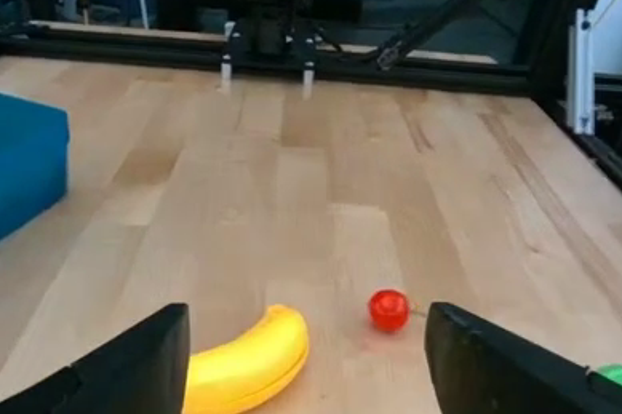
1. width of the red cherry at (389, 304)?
24 mm
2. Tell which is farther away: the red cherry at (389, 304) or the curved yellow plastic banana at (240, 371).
the red cherry
